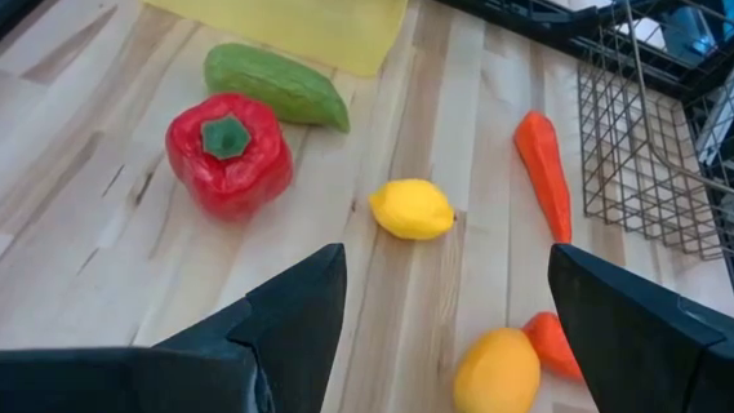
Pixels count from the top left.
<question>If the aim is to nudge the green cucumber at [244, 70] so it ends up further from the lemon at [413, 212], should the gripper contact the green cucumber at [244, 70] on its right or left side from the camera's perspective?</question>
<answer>right</answer>
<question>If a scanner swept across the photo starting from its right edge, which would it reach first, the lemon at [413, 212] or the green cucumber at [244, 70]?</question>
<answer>the lemon</answer>
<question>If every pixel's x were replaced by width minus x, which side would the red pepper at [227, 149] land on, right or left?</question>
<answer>right</answer>
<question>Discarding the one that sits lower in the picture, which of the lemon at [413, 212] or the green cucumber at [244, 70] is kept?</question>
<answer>the green cucumber</answer>
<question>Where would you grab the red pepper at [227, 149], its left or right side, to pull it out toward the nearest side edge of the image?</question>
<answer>left</answer>
